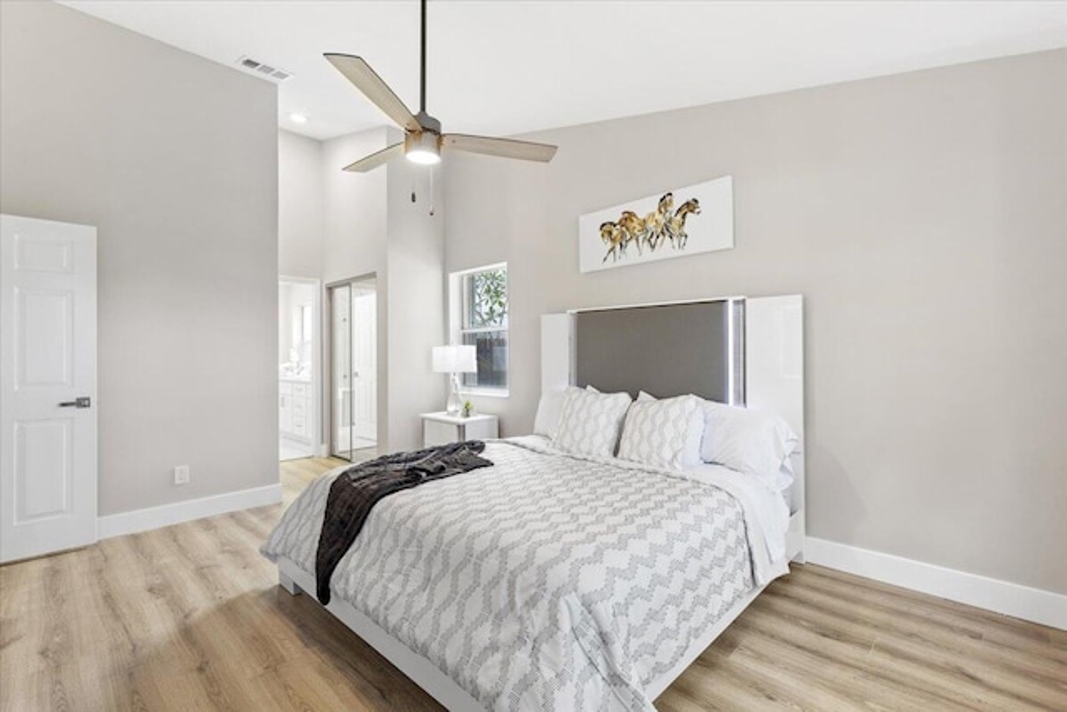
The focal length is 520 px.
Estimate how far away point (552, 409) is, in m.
3.789
